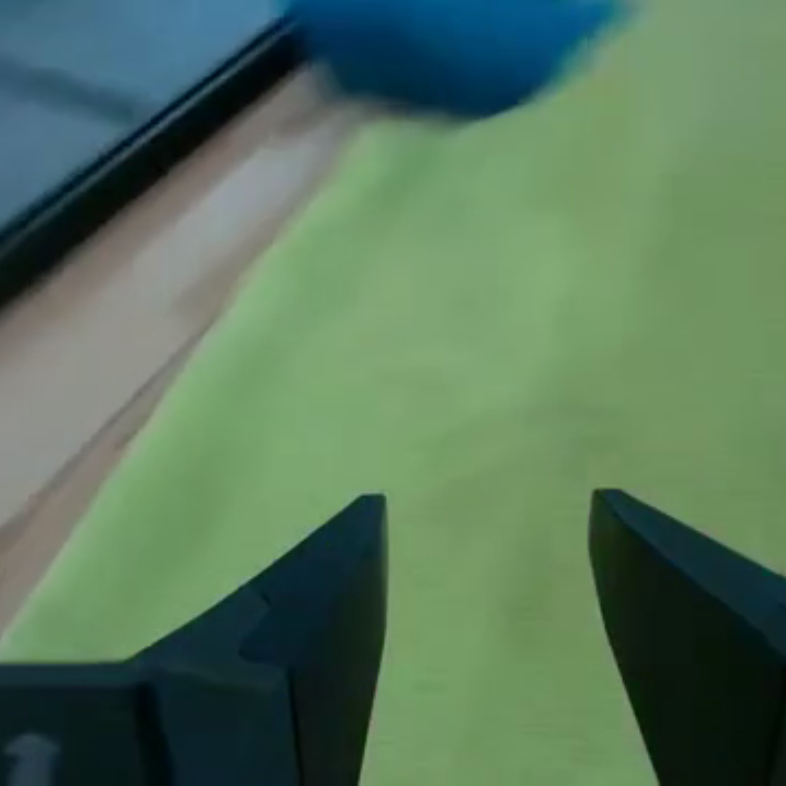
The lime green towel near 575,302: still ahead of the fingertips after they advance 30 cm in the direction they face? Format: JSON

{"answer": false}

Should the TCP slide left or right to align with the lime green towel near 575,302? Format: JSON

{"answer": "right"}

